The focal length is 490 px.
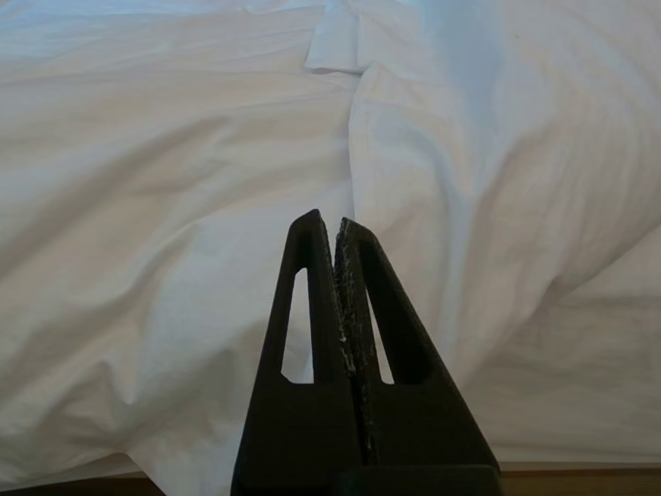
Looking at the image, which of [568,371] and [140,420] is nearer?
[140,420]

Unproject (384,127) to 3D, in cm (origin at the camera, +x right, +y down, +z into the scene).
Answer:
(3.2, -7.3, 30.3)

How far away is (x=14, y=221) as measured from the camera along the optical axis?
0.27m

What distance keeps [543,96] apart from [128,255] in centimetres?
26.5

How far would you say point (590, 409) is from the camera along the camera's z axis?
1.372 feet

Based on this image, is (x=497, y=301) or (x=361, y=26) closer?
(x=497, y=301)

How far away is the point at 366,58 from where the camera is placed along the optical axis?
377mm

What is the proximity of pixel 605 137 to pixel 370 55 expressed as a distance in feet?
0.57

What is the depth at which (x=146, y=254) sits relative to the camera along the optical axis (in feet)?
0.93

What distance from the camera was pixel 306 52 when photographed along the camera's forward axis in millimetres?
392

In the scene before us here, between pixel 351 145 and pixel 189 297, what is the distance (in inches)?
5.09

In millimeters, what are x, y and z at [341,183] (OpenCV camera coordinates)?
(6, -38, 291)

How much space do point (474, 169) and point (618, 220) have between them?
0.335ft

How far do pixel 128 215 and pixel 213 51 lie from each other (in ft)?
0.61

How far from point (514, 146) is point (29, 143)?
11.41 inches

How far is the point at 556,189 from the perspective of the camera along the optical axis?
11.39 inches

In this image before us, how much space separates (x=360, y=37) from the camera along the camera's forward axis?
1.254 ft

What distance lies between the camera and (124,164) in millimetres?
294

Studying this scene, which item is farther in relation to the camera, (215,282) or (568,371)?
(568,371)

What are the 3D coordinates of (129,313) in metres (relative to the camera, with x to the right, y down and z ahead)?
(-0.116, 0.038, 0.274)

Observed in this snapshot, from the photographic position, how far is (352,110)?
319 mm
